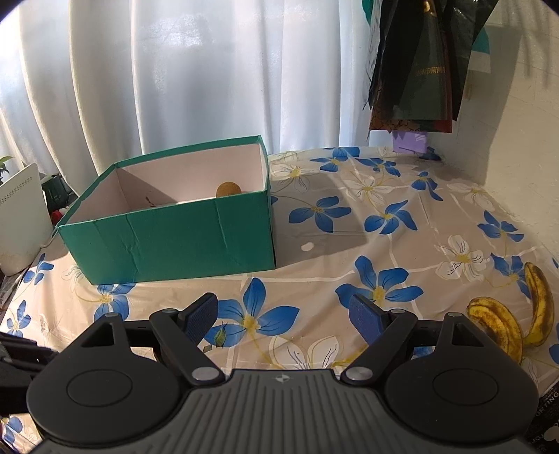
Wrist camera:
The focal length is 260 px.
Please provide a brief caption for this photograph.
Robot gripper facing a floral-covered table
I need to know: is the green box seen at (175,238) nearer the camera than the surface at (414,157) is?
Yes
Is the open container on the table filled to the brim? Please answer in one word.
No
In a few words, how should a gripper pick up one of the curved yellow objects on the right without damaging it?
Grasp gently around its middle
